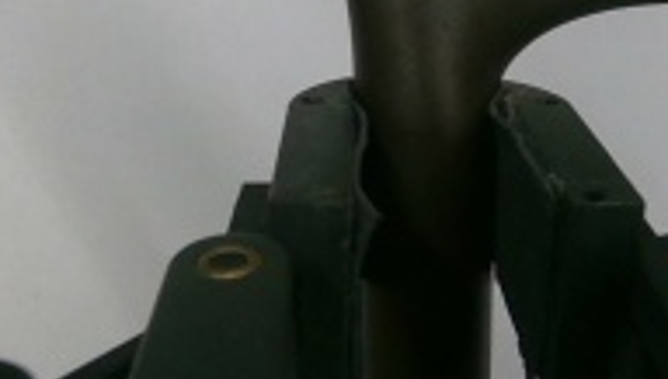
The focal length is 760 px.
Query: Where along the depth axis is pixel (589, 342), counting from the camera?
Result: 0.075 metres
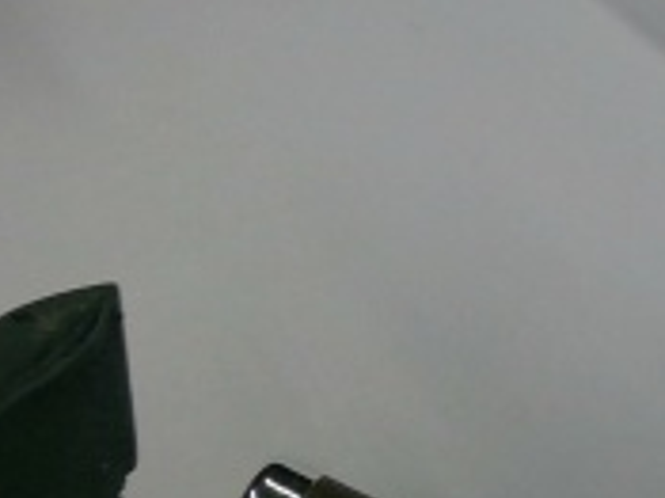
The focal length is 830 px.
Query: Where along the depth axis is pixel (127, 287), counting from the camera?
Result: 0.189 metres
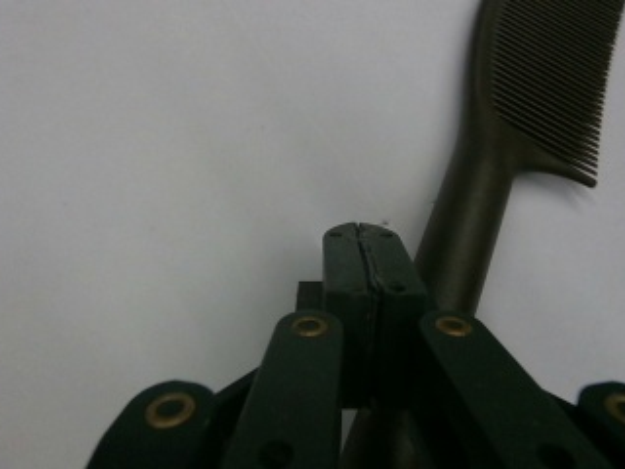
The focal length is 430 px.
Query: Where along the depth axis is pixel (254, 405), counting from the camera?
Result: 0.054 metres
